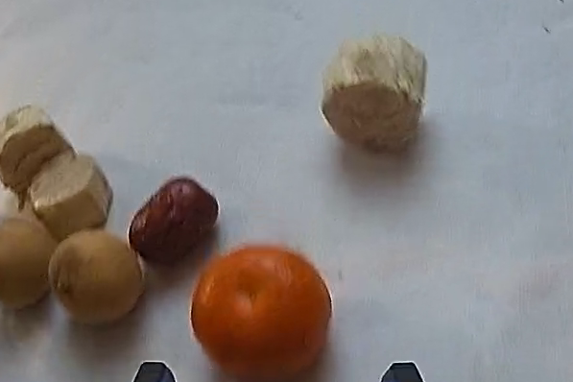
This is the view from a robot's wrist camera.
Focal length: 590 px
A guess about which side of the tan round fruit at (95, 271) the beige chunk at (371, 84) is on turned out correct. Which side was guessed, left or right?
A. right
B. left
A. right
In OpenGL-style texture coordinates with v = 0 at the bottom of the image, which has the greater v, the tan round fruit at (95, 271) or the beige chunk?
A. the beige chunk
B. the tan round fruit
A. the beige chunk
Which direction should the tan round fruit at (95, 271) be nudged, left or right, to bring it sideways toward the beige chunk in the picture?
A. right
B. left
A. right
Trimming the picture strip by strip from its top, does the tan round fruit at (95, 271) survive longer than the beige chunk?
A. yes
B. no
A. yes
